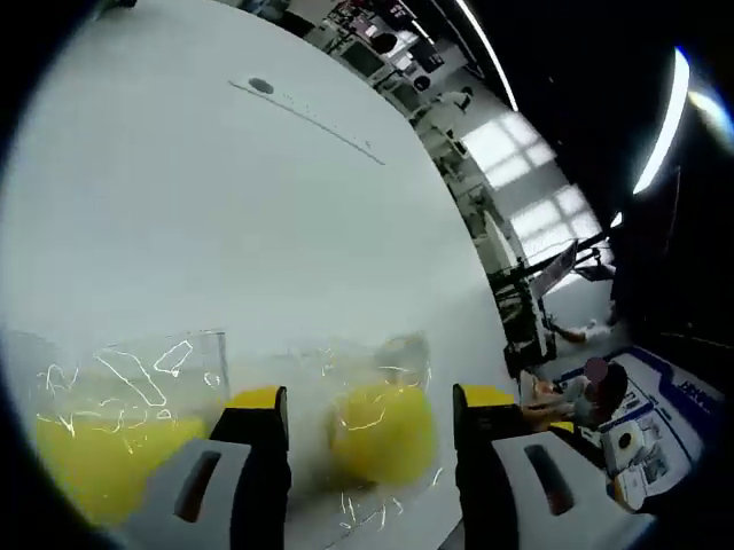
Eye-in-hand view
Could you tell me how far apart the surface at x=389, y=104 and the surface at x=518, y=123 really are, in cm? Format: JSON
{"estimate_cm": 508.2}

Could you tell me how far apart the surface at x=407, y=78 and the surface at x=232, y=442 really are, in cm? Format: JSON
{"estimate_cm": 320.7}

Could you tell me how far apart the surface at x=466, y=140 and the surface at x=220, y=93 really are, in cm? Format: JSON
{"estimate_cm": 560.5}

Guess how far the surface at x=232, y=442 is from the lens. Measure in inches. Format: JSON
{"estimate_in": 2.2}

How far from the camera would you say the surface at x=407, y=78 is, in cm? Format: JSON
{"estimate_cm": 215.1}

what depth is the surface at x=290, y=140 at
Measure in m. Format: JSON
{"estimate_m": 0.231}

